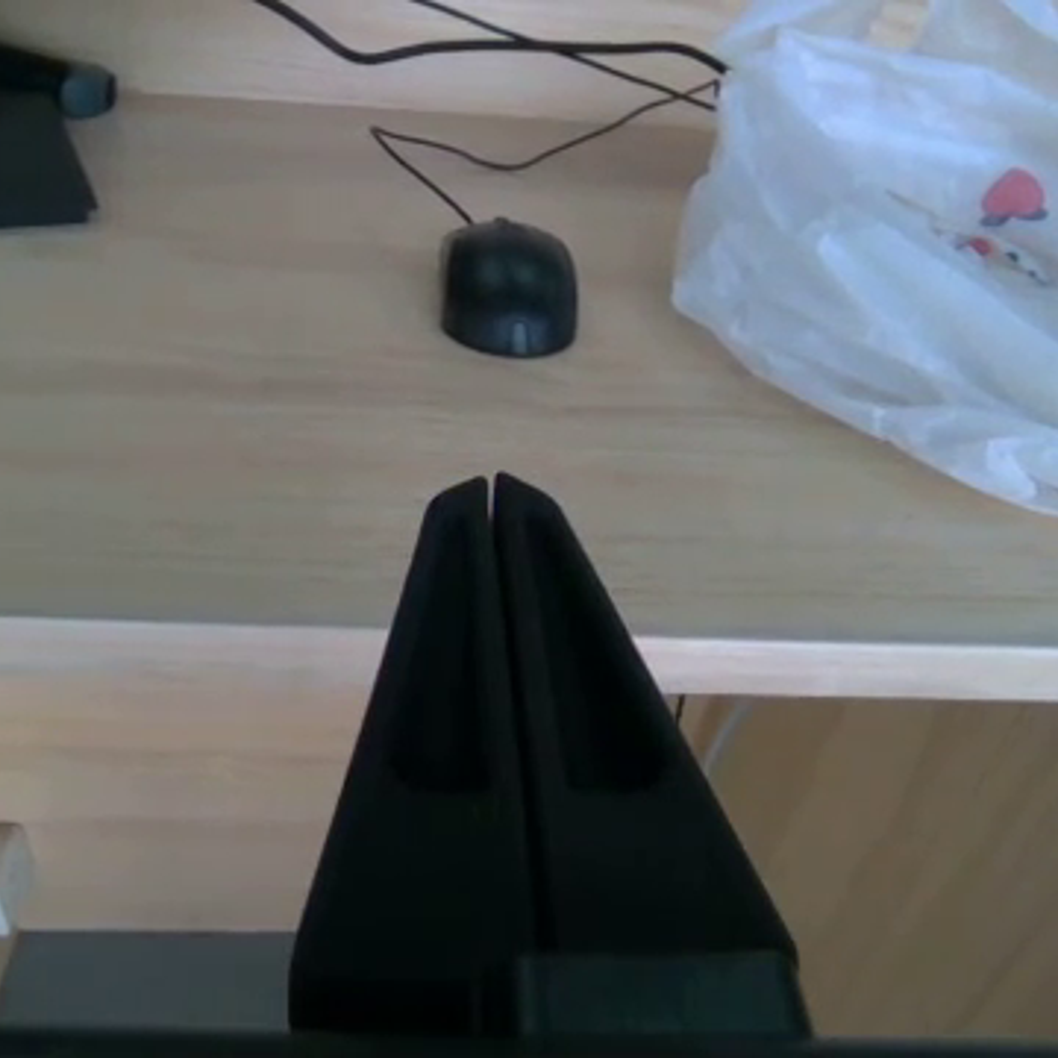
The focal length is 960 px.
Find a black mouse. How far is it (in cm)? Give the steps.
Location: (512, 283)
Opposite edges: (445, 288), (577, 288)
Apparent span = 577 - 445 = 132 px
True span ≈ 4.9 cm
Distance from the camera = focal length · true span / apparent span = 960 · 4.9 / 132 = 35.6 cm
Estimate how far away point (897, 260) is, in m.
0.29
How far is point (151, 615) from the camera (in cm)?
22.2
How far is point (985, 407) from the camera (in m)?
0.28
